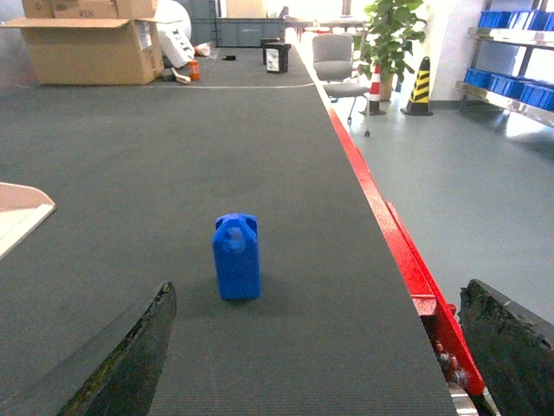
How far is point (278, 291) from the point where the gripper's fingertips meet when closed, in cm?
30.9

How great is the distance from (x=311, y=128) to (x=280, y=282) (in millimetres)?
628

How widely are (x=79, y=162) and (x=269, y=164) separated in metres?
0.41

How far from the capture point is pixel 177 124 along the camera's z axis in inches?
39.01

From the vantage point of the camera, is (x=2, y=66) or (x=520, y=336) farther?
(x=2, y=66)

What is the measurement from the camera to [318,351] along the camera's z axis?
33.5 centimetres

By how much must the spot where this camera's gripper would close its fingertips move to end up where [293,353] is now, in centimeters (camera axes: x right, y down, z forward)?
(0.1, 11.0, 23.2)

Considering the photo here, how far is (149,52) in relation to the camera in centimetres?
149.9

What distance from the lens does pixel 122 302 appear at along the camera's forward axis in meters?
0.39

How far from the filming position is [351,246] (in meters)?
0.48

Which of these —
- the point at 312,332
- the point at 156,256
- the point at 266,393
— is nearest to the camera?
the point at 266,393

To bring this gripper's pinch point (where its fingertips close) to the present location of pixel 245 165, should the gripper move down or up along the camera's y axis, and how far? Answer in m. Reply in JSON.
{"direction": "up", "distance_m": 0.128}

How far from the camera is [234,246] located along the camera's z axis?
35.8 cm

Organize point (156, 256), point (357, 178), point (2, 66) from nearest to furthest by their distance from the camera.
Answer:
1. point (156, 256)
2. point (357, 178)
3. point (2, 66)

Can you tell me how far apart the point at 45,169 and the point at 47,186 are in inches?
3.76

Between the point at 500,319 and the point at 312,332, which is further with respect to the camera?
the point at 312,332

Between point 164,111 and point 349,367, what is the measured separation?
3.352ft

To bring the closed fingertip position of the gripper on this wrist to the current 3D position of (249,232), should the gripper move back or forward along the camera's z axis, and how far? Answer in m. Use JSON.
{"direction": "forward", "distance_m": 0.253}

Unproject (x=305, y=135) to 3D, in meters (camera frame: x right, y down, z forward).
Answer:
(0.057, -0.208, 0.903)

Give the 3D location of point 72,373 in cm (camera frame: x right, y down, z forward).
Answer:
(-3.9, 3.0, 6.4)

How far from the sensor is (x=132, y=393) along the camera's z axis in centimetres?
7.6

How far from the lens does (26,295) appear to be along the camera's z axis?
39.8cm

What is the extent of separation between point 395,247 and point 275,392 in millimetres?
275

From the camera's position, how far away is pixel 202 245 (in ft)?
1.58

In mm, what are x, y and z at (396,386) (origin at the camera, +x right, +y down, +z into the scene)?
(99, 152, 303)

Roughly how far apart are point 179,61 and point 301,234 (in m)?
1.69

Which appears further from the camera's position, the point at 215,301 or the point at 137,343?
the point at 215,301
